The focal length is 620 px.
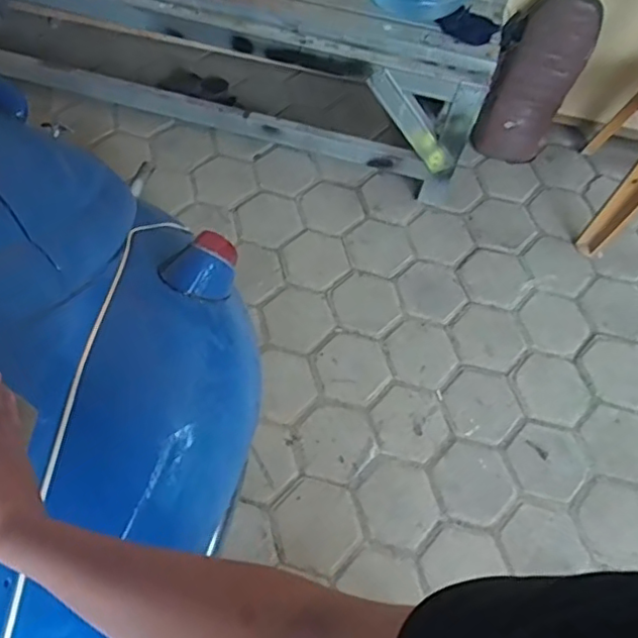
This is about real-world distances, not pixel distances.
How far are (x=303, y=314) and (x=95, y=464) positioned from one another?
906 millimetres

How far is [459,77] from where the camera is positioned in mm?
1510

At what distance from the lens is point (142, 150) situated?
1982 mm

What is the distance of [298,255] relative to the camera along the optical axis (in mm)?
1788

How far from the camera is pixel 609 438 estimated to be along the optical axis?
5.222 feet

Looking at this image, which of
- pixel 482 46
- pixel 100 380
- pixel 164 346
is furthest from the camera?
pixel 482 46

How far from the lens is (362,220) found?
74.14 inches

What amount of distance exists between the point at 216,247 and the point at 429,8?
2.894 ft

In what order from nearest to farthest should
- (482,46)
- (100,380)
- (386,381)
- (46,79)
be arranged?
1. (100,380)
2. (482,46)
3. (386,381)
4. (46,79)

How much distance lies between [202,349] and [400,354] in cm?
73.9

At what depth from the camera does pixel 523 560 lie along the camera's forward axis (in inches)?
57.68

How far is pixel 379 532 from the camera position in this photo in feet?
4.778

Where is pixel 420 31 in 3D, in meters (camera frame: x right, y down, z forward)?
(0.239, -0.683, 1.449)

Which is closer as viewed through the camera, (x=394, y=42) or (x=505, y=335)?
(x=394, y=42)

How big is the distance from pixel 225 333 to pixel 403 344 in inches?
26.84

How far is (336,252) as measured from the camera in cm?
178.9

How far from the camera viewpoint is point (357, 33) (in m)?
1.512

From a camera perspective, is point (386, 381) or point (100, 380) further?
point (386, 381)

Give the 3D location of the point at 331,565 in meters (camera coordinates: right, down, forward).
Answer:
(0.025, 0.550, 1.421)

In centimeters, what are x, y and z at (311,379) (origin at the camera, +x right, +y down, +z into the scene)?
(-2.2, 15.2, 159.6)

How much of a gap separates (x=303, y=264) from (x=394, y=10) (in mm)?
708

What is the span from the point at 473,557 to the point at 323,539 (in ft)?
1.112

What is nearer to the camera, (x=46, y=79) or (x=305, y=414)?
(x=305, y=414)
